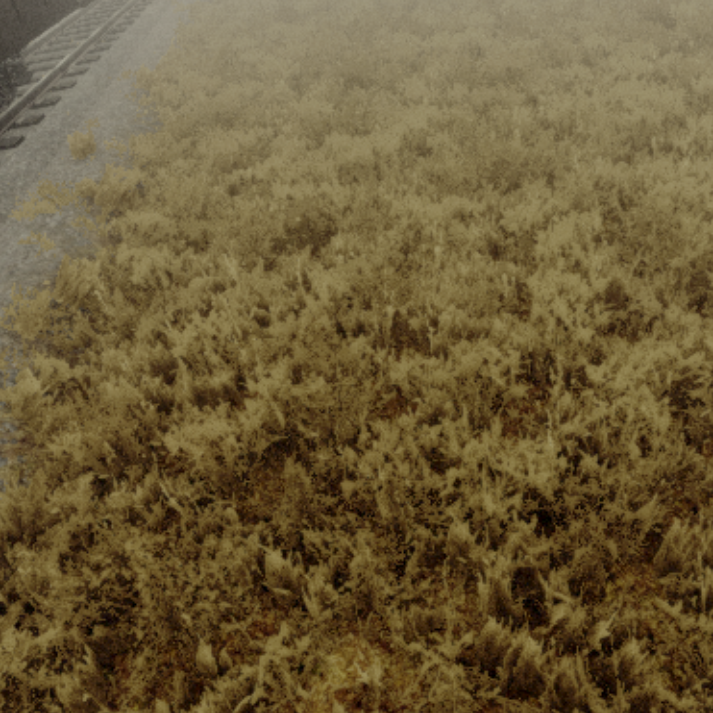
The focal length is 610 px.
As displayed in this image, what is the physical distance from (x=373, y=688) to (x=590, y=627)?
1.10 metres

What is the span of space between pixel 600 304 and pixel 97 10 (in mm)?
19852

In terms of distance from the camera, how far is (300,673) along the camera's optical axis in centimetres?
326

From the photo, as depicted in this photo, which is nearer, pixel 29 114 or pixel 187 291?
pixel 187 291

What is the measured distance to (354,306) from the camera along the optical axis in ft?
16.6

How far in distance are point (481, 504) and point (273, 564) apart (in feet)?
3.87

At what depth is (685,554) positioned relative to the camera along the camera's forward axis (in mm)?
3262

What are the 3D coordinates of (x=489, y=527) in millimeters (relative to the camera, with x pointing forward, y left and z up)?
(3572, -741, -952)

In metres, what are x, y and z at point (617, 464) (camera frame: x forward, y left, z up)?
(3.74, -1.54, -0.62)

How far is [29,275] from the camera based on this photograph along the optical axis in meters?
5.87

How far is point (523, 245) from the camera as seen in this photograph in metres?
5.84

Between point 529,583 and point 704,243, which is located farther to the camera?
point 704,243

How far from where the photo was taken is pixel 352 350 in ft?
15.1

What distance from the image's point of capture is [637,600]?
3.34 meters

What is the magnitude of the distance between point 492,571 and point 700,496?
152 cm

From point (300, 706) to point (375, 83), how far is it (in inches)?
347

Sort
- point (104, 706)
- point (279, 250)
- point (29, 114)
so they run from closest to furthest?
point (104, 706), point (279, 250), point (29, 114)

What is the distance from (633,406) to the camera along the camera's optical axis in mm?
3578

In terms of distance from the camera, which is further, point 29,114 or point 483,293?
point 29,114

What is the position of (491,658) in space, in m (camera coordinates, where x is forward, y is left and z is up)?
(3.14, -0.65, -1.46)

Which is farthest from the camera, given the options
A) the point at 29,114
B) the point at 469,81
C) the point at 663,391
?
the point at 29,114

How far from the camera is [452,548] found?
3.49m

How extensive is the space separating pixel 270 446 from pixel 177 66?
34.1 ft
